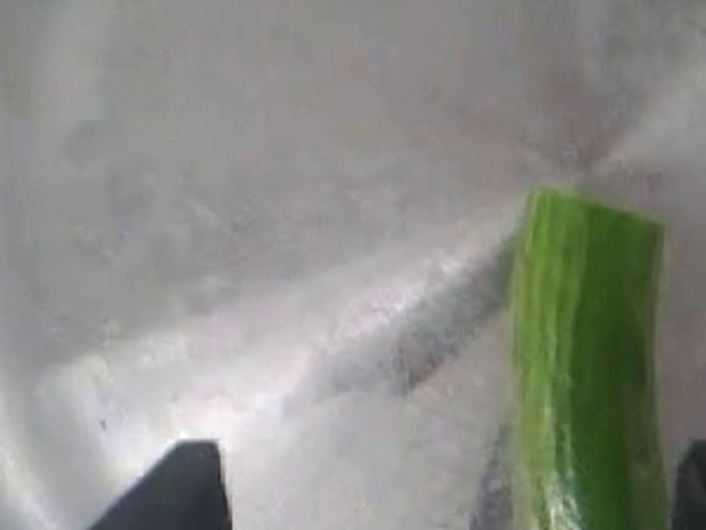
Depth to the pepper at pixel (585,413), please. Write numbers in words.
one hundred seventy-six millimetres
Depth to point (111,331), please. Write numbers in words.
two hundred twenty-four millimetres
Depth to point (15,216), please. Write numbers in words.
two hundred twenty-six millimetres
Depth to point (22,242), please. Write numbers in words.
two hundred twenty-six millimetres
Depth to point (266,87), please. Write numbers in words.
two hundred twenty-seven millimetres
Depth to point (118,413), please. Write numbers in words.
two hundred twenty-three millimetres
I want to know how far point (266,87) is from the pepper at pixel (585,413). Write numbers in words.
ninety-three millimetres
